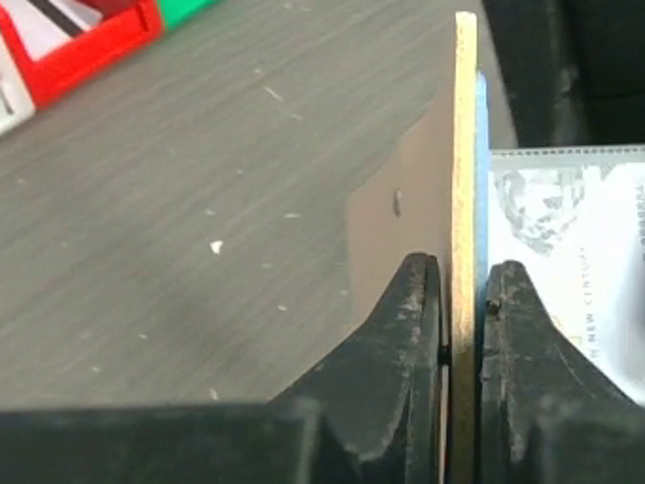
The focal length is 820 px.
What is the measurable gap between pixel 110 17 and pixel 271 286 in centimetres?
22.0

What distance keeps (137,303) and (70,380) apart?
62 mm

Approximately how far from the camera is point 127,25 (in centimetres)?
60.8

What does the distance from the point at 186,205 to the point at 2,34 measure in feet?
0.519

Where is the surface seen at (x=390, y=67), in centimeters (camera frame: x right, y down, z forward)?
(6.4, -16.1, 74.6)

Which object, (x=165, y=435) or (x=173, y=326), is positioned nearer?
(x=165, y=435)

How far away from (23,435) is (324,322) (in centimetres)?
56.2

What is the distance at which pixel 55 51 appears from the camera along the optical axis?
1.862ft

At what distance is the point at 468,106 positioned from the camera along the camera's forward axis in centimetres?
12.8

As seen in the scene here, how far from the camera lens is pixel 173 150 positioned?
62.1 centimetres

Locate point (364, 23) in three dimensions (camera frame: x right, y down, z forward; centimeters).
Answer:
(4.0, -20.5, 76.1)

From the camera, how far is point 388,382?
8.9 cm

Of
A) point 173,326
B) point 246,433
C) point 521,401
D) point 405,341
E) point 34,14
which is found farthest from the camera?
point 34,14

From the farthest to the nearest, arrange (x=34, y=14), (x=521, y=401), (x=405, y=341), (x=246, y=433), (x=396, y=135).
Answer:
(x=396, y=135) > (x=34, y=14) > (x=405, y=341) > (x=521, y=401) > (x=246, y=433)

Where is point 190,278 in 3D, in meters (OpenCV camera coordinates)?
(-0.085, 0.024, 0.578)

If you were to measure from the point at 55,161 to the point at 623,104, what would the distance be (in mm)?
442

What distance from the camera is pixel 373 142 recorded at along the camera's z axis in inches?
27.33

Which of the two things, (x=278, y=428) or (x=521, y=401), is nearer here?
(x=278, y=428)

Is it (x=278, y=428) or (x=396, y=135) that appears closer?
(x=278, y=428)

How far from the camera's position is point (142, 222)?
58.5cm

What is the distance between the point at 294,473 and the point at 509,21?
8.40 inches

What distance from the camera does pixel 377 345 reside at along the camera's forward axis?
0.101 metres

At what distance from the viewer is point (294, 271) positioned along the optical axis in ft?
1.995
